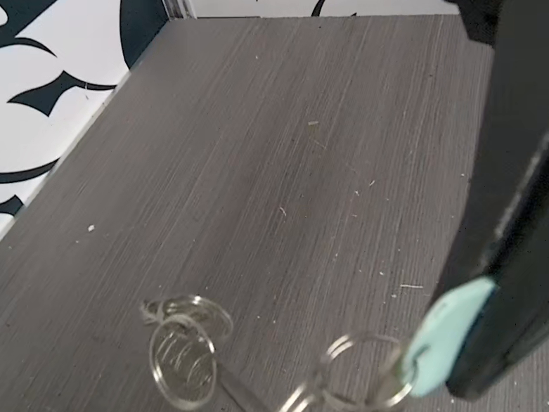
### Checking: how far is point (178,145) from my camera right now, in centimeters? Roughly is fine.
Looks like 56 centimeters.

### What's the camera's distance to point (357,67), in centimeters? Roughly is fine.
About 58 centimeters.

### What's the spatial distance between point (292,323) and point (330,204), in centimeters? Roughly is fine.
About 12 centimeters, straight-line.

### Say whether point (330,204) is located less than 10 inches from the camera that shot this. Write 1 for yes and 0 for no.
0

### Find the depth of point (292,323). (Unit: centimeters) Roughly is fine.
About 39 centimeters from the camera.

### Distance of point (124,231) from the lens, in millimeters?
Point (124,231) sits about 486 millimeters away.

